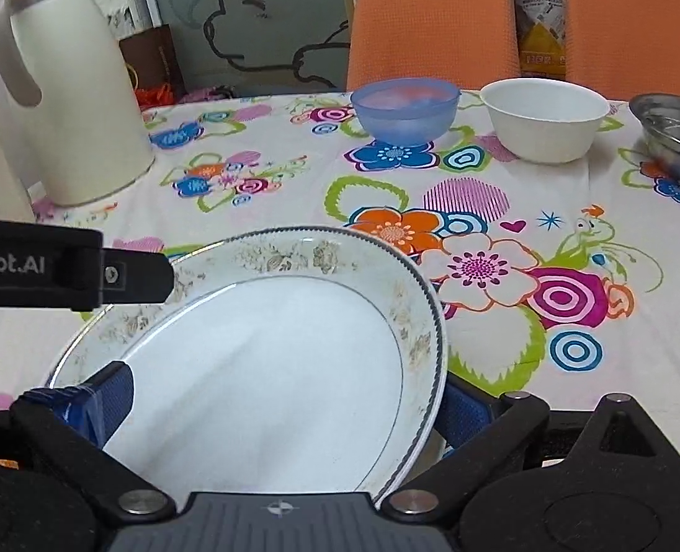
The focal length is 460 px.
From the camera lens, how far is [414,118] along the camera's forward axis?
1.198 ft

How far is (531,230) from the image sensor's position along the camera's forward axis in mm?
285

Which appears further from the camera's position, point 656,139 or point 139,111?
point 139,111

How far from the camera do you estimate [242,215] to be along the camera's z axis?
348 mm

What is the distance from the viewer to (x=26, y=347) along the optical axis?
252 mm

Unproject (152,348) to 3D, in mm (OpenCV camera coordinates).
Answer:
(-79, 32, 185)

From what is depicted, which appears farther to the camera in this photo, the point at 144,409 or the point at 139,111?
the point at 139,111

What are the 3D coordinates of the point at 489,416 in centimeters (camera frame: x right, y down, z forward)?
(3.4, 3.1, 9.8)

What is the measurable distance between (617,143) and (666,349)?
25.6 cm

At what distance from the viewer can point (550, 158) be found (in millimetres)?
337

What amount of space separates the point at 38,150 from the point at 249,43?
1342 mm

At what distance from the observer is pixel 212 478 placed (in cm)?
13.8

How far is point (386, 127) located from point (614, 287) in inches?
9.09

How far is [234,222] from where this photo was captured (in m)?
0.340

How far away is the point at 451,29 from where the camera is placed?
81.8cm

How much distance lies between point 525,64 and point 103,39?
1.088m

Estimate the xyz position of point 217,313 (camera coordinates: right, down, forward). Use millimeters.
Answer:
(-52, 16, 193)

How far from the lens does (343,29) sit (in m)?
1.392

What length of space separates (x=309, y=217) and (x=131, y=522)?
11.49 inches

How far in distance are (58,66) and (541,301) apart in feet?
1.380

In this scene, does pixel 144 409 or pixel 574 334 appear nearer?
pixel 144 409

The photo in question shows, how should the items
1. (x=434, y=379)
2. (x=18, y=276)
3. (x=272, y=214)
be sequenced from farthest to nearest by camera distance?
(x=272, y=214) > (x=434, y=379) > (x=18, y=276)

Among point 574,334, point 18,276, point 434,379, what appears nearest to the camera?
point 18,276
